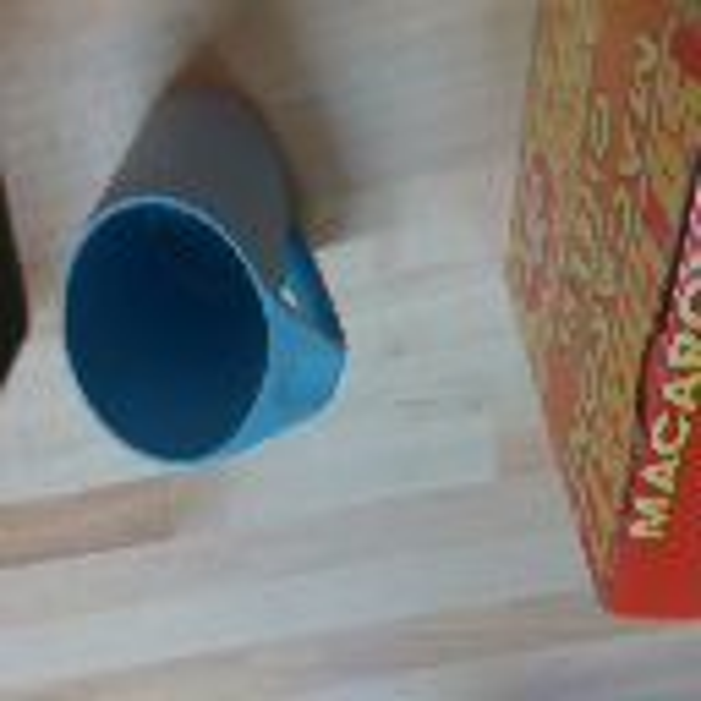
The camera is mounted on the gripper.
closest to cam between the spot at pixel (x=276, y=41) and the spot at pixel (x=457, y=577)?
spot at pixel (x=276, y=41)
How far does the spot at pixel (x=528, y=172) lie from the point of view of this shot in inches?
12.0
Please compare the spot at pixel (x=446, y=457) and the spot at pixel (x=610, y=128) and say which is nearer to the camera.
spot at pixel (x=610, y=128)
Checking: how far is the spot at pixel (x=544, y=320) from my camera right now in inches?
11.0
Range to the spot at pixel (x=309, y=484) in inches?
15.5
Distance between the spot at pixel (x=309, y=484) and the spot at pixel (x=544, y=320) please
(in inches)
6.7
